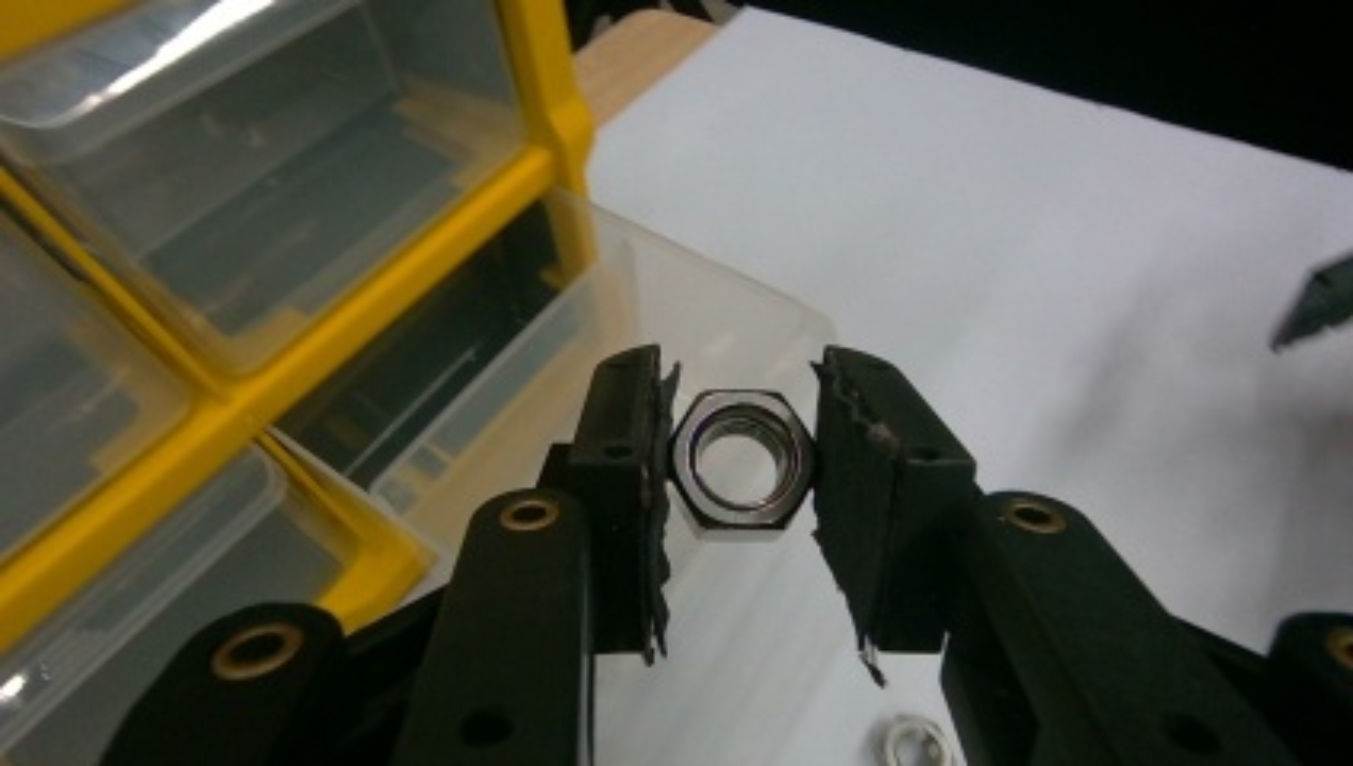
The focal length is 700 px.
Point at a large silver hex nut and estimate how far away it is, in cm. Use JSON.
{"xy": [754, 416], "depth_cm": 8.9}
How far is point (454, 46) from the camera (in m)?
0.206
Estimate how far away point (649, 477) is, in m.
0.081
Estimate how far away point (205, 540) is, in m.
0.177
